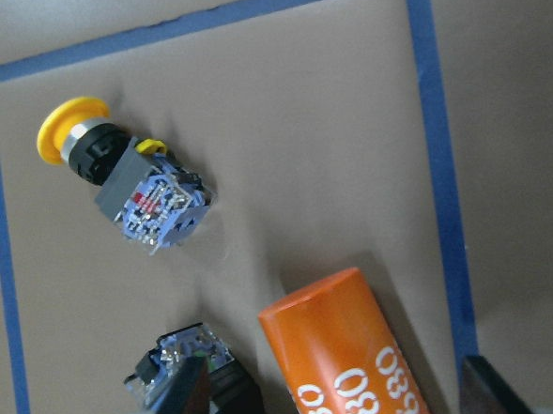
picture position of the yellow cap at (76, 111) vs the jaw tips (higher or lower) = higher
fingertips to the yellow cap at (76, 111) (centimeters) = 15.7
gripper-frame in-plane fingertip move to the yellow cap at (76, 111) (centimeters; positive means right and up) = [-11.5, 9.7]
